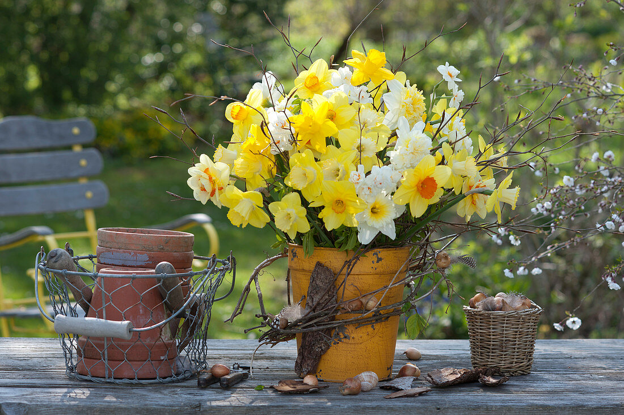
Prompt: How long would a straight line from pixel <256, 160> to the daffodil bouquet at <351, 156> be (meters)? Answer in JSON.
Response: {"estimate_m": 0.14}

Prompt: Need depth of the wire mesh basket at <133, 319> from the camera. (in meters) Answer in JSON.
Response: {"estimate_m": 1.29}

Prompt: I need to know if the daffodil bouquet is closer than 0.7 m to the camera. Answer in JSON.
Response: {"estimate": false}

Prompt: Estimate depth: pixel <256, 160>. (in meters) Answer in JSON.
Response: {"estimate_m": 1.27}

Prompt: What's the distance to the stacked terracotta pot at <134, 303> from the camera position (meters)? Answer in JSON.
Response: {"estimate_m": 1.29}

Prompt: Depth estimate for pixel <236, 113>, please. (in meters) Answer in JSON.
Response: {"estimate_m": 1.29}

